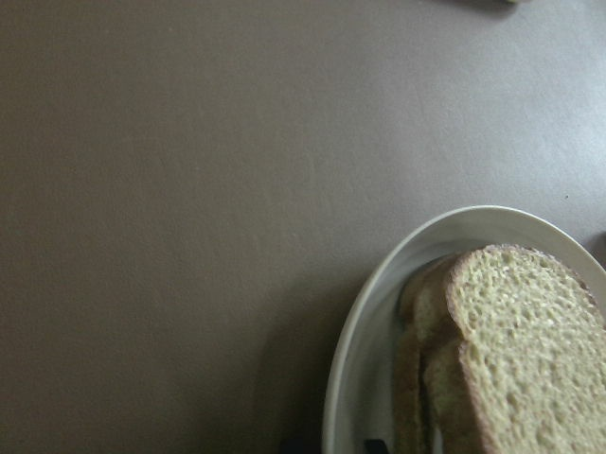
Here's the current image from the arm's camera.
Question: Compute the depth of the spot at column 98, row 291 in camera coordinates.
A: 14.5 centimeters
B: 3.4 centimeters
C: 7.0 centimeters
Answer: A: 14.5 centimeters

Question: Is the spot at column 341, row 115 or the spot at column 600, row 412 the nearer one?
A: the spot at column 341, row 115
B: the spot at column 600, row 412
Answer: B: the spot at column 600, row 412

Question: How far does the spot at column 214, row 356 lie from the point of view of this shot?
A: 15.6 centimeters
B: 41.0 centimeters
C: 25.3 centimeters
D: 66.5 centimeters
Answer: A: 15.6 centimeters

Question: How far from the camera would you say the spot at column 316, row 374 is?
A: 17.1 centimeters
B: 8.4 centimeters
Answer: A: 17.1 centimeters

